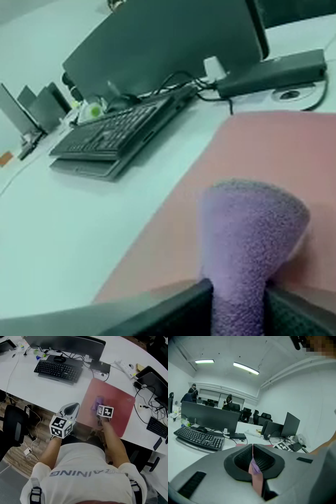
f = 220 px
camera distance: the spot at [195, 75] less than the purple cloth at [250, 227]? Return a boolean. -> False
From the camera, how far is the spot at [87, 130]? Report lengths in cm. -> 51.8 centimetres.
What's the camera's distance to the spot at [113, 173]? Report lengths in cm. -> 32.8 centimetres.
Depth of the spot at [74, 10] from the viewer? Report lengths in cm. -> 370.2 centimetres.
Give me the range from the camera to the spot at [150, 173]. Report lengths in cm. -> 29.8 centimetres.
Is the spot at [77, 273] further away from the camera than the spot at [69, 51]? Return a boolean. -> False
